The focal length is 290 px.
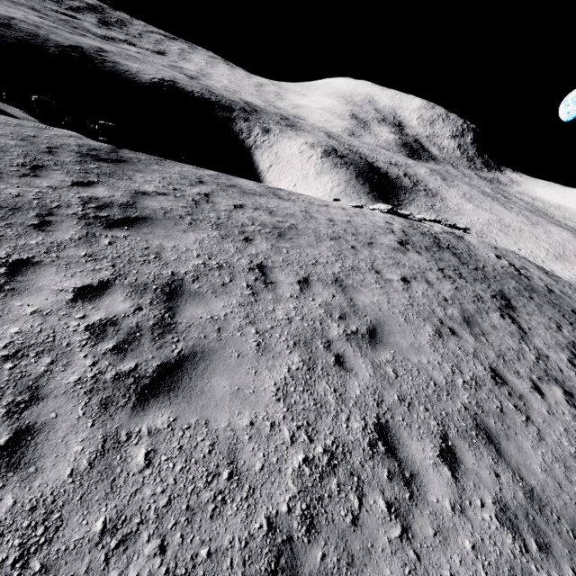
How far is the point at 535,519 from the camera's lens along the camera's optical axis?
151 inches

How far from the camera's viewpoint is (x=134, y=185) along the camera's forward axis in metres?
7.87

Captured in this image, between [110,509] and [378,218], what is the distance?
16.3 metres

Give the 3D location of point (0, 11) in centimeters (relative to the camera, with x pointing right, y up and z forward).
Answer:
(-7027, 6763, 7038)

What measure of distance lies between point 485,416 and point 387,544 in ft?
11.0

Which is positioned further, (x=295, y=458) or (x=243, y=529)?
(x=295, y=458)

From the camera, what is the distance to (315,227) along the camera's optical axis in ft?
34.0

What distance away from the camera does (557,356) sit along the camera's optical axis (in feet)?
27.7

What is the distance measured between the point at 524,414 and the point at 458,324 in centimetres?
270

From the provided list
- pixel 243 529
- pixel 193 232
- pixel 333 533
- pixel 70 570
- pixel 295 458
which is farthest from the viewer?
pixel 193 232

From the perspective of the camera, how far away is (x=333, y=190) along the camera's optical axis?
7319 cm

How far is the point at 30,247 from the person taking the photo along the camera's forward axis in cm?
461

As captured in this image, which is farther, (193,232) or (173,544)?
(193,232)

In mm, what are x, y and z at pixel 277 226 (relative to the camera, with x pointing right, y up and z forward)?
(-328, 1953, 9125)

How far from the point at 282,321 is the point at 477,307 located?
7.55m

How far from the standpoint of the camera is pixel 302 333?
5.26 meters

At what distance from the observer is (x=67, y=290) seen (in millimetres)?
4191

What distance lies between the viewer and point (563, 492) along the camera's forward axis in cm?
436

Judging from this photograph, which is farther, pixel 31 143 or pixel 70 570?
pixel 31 143

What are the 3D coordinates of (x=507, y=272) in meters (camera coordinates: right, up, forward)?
(11.62, 0.84, 15.27)

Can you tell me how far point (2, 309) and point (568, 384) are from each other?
450 inches

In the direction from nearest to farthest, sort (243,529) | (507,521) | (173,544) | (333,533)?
(173,544)
(243,529)
(333,533)
(507,521)

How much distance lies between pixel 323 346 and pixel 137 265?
12.0 ft
